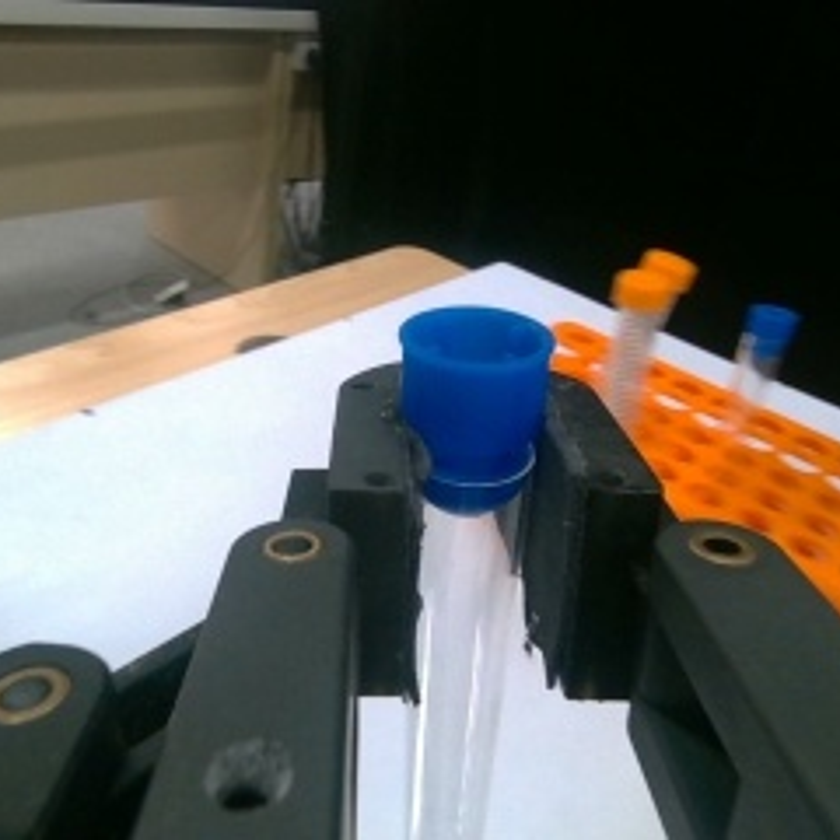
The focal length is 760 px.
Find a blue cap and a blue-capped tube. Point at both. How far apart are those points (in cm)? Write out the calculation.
Blue cap: pixel (481, 442), depth ≈ 9.0 cm
Blue-capped tube: pixel (467, 586), depth ≈ 9.9 cm
Gap across the image ≈ 1.9 cm
Depth gap = 9.9 − 9.0 = 0.9 cm
Straight-line distance = √(gap across the image² + depth gap²) = √(1.9² + 0.9²) = 2.1 cm
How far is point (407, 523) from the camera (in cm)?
7.9
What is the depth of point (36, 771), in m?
0.05
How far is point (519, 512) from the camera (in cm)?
9.6
